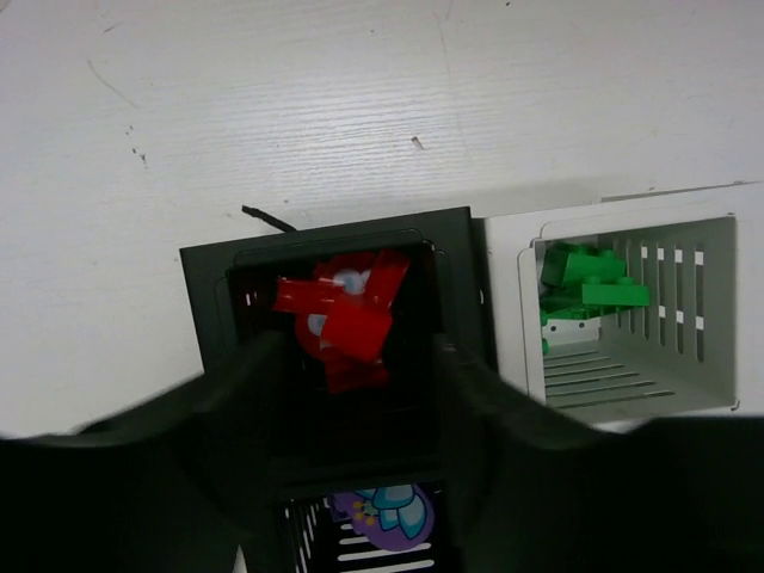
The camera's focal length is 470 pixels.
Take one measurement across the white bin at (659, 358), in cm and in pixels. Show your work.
Actual size ≈ 9.2 cm
Edge pixels: (496, 325), (735, 298)
Size in pixels = √((735 − 496)² + (325 − 298)²) = 241 px
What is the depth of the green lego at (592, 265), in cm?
24.4
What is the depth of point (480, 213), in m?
0.295
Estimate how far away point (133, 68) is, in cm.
28.3
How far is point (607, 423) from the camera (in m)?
0.180
